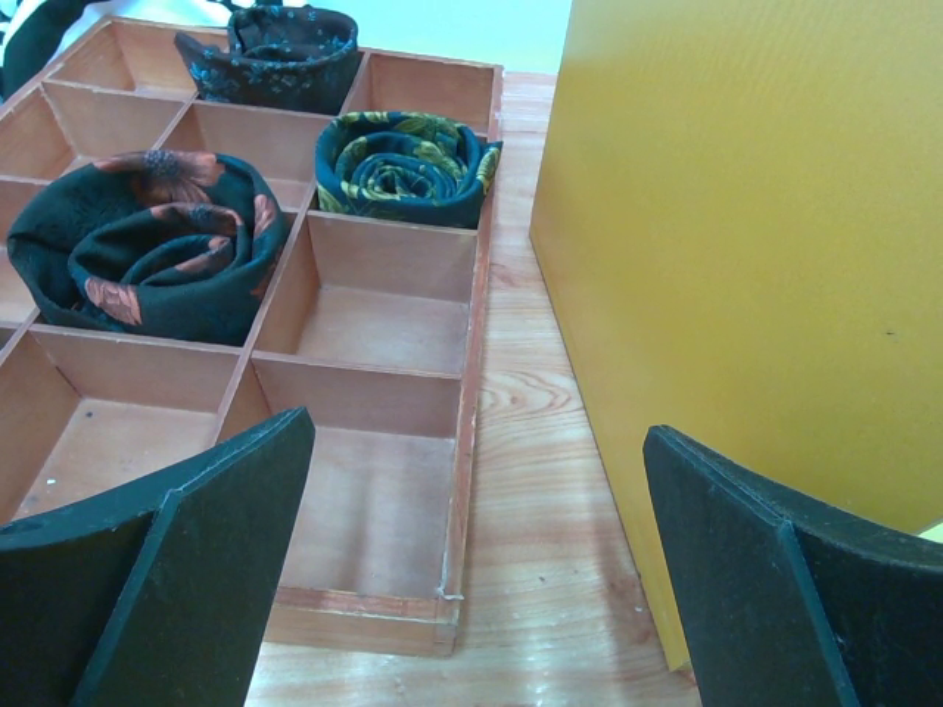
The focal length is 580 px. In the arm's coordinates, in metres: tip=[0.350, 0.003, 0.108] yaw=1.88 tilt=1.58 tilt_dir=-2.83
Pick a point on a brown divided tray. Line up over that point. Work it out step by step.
Brown divided tray: pixel (369, 330)
Where the gripper would land: (467, 515)
Error right in the image ≈ -0.052 m
Error up in the image ≈ 0.113 m
Image right, in the arm's axes = (cos(yaw), sin(yaw)) = (cos(1.88), sin(1.88)) = (-0.304, 0.953)
Image up, in the arm's axes = (-sin(yaw), cos(yaw)) = (-0.953, -0.304)
Move = error right · image right + error up · image up = -0.052 · (-0.304, 0.953) + 0.113 · (-0.953, -0.304) = (-0.092, -0.084) m
New position = tip + move = (0.350, 0.003) + (-0.092, -0.084) = (0.258, -0.081) m
Length of the move = √((-0.092)² + (-0.084)²) = 0.125 m
Lined up already (within 0.02 m)? 0.125 ≥ 0.02, so no
